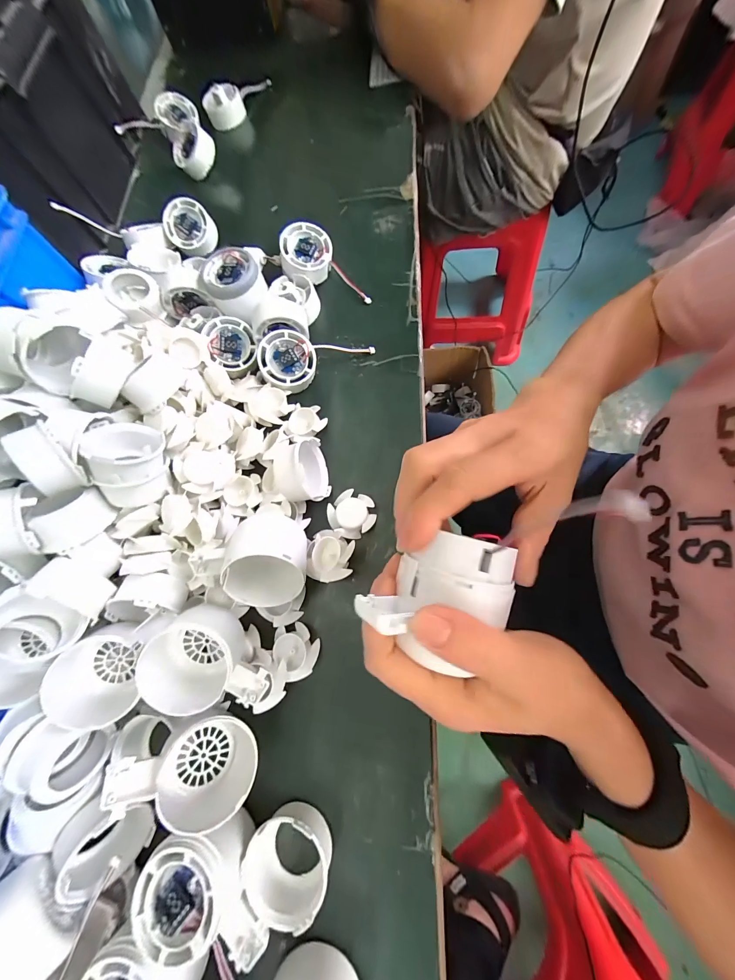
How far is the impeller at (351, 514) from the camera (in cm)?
28.9
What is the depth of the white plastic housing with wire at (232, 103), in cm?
49.1
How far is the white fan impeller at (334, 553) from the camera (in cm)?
26.8
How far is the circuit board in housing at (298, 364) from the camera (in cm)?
32.3
